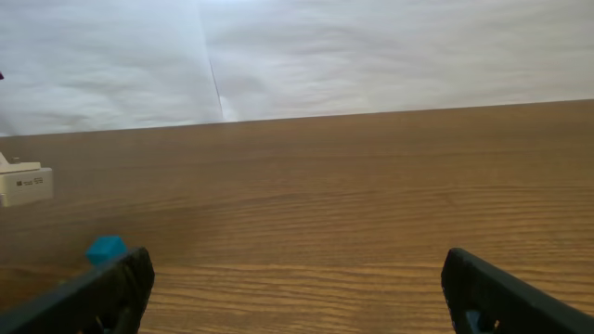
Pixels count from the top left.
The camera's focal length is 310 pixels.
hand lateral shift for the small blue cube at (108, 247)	210 mm to the left
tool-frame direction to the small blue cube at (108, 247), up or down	down
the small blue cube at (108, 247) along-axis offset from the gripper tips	175 mm
